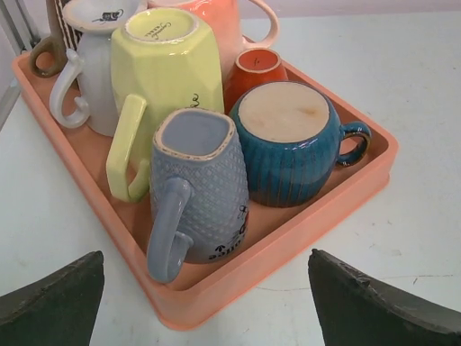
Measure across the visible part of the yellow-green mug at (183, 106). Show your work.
Real size ~ 7.6 cm
Opposite edges: (116, 103), (223, 108)
Apparent size = sqrt((223 - 116)**2 + (108 - 103)**2) = 107 px
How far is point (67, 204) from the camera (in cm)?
30.2
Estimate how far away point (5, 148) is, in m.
0.35
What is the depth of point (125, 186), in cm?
24.4
